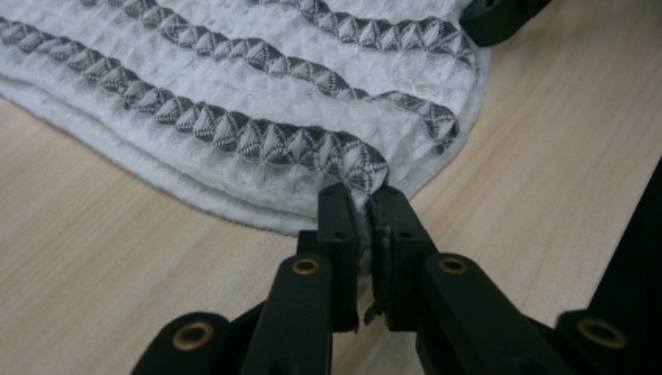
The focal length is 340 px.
How far is the towel located at (258, 94) from me, looking through this camera in centimetres? Return JSON.
Answer: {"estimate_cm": 13.4}
the surface at (617, 197) further than 5 centimetres from cam
Return JSON.
Answer: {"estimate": true}
I'm trying to tell which is farther from the camera, the surface at (586, 178) or the surface at (383, 299). Return JSON.
Answer: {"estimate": "surface at (586, 178)"}
Where along the depth axis is the surface at (85, 72), counting from the camera in centimetres? Return JSON.
Answer: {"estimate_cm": 14.4}
I'm wondering how far the towel located at (258, 94) is from the surface at (85, 72). (in centimetres) Return JSON.
Answer: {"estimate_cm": 7.8}
camera to the surface at (172, 85) distance pls
(in centimetres) Return JSON.
Answer: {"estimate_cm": 13.9}
